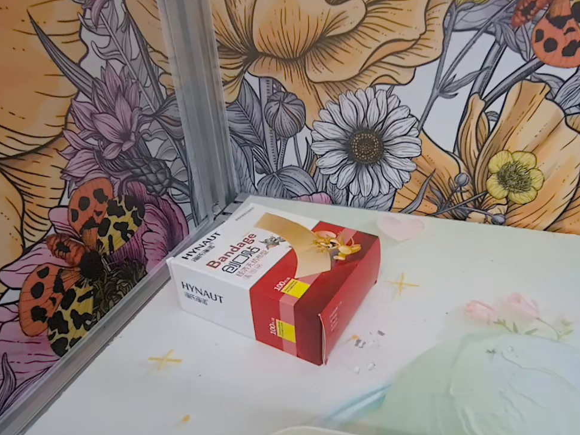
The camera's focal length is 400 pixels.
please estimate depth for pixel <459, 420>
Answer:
It's 8.8 in away.
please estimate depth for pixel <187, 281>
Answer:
It's 12.4 in away.
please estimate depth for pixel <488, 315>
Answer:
It's 11.7 in away.
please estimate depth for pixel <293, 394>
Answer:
It's 10.0 in away.
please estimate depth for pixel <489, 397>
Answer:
It's 9.2 in away.
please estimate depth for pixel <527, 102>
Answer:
It's 15.2 in away.
